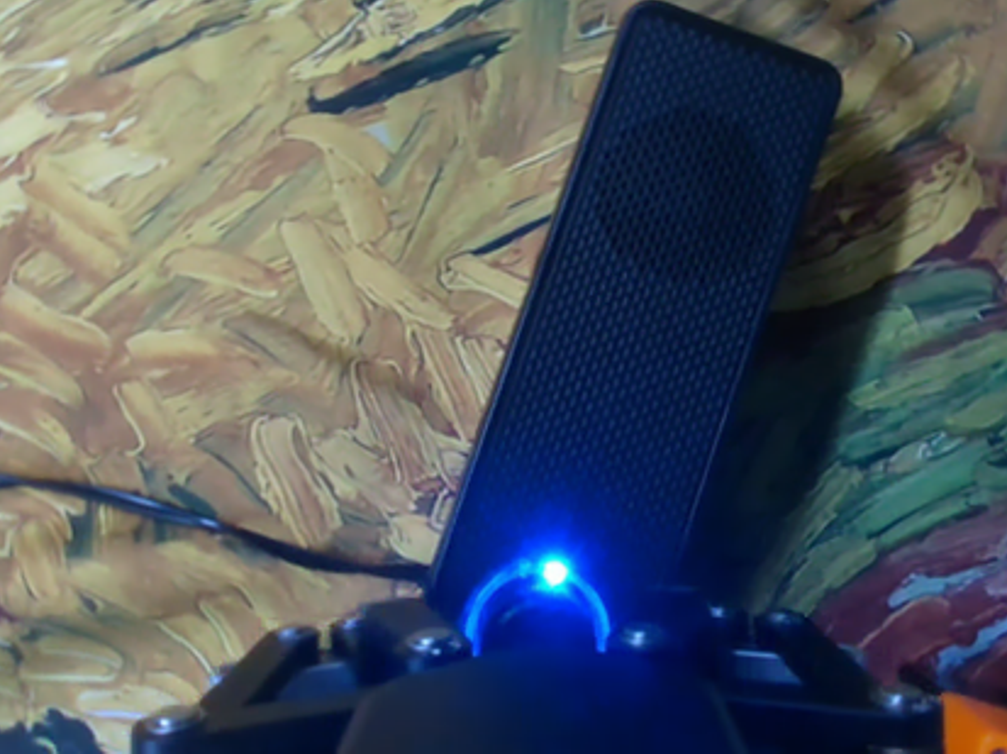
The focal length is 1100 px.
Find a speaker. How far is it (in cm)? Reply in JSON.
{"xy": [710, 118], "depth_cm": 27.0}
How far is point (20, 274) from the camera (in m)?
0.321
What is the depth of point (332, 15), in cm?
32.4
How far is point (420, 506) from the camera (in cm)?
32.0
